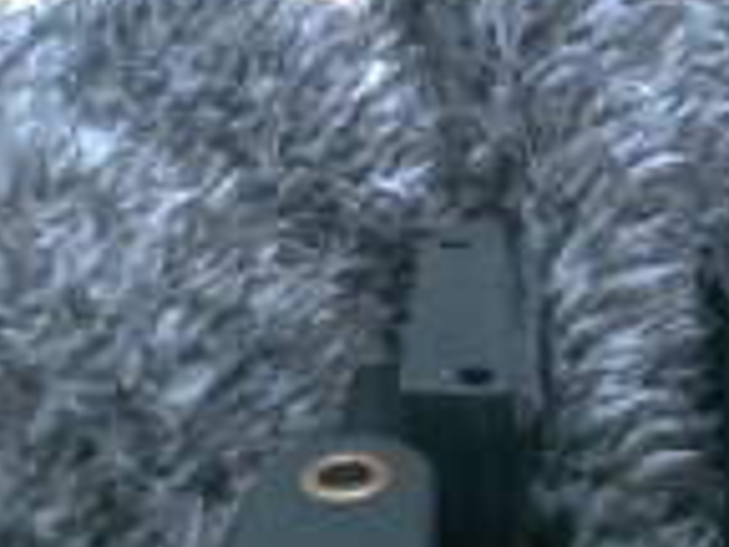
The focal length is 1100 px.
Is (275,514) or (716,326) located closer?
(275,514)

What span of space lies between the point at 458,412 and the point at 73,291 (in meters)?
0.052

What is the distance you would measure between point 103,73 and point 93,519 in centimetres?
5.1

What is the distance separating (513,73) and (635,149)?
18 mm

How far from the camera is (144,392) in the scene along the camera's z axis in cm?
11.5

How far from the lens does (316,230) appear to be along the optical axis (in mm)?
128

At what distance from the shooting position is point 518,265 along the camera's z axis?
10.3cm

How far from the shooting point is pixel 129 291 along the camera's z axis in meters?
0.119

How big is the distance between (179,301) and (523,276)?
0.038 metres

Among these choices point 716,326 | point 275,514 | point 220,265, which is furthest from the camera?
point 220,265

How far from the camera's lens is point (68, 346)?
11.6cm

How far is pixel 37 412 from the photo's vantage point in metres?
0.114

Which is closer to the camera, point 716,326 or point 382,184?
point 716,326

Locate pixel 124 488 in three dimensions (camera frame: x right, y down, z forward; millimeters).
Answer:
(-23, 21, 112)

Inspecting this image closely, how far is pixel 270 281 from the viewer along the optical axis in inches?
4.87

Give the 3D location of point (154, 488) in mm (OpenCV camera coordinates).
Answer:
(-20, 21, 112)

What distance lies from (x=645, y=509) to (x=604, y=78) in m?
0.044

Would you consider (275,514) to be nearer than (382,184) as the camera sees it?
Yes

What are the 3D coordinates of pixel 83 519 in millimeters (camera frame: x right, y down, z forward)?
(-27, 24, 111)

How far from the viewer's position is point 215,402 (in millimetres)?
116

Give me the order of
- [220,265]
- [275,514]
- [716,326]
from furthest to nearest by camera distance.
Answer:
[220,265], [716,326], [275,514]

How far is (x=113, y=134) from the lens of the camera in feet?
0.431
